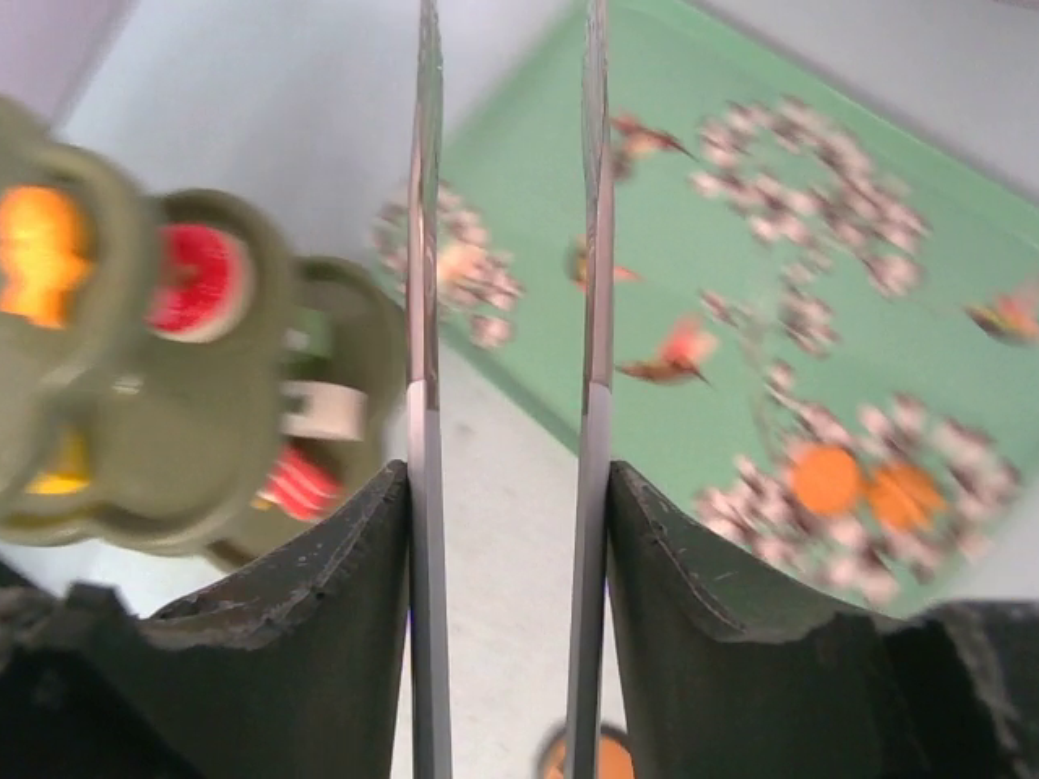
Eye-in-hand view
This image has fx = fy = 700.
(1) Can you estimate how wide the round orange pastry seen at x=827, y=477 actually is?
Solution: I'd put it at 1.7 inches.
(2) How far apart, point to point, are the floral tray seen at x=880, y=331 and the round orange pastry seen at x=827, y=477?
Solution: My estimate is 4.0 inches.
